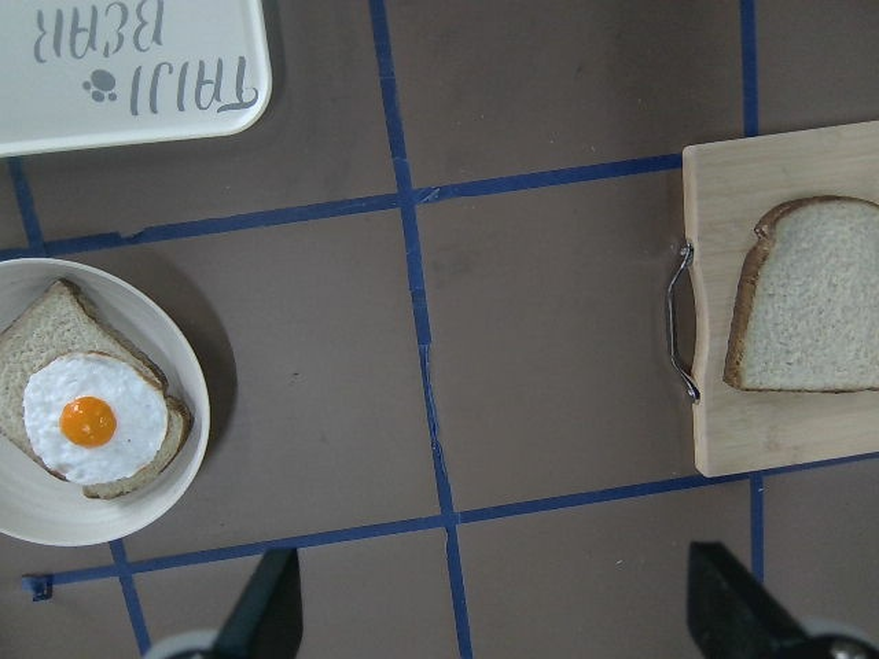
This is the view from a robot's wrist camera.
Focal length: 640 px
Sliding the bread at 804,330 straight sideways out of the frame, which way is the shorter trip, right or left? Right.
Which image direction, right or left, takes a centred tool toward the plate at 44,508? Left.
